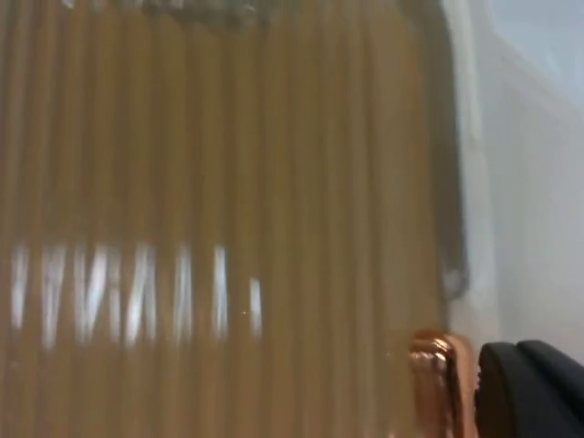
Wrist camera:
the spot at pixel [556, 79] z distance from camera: 11 inches.
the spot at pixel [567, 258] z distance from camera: 10 inches.
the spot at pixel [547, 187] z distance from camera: 10 inches.
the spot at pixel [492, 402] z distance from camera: 5 inches.
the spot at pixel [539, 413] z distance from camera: 4 inches.
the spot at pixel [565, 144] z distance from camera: 11 inches.
